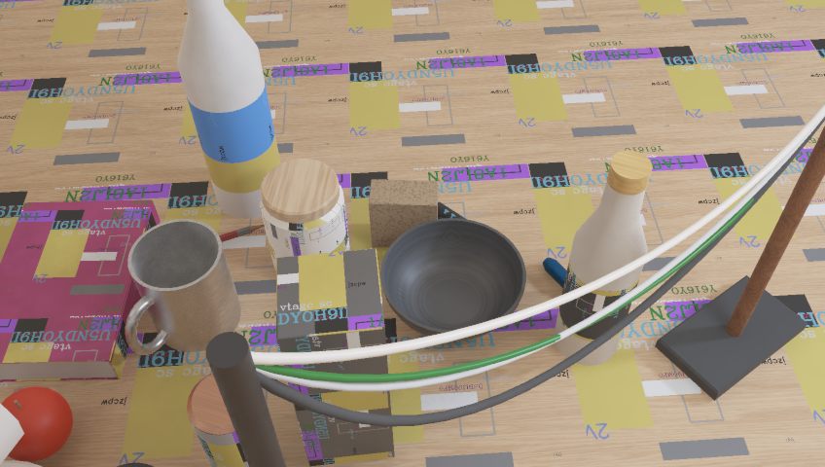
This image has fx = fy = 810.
**Which lies at a shorter distance from the camera: the box near <336, 319> or the book near <69, 289>?**
the box

**How long is the mug near <190, 304>, measured along its longest visible side?**
12.2 centimetres

**What's the actual width across the mug near <190, 304>?**
8.5 centimetres

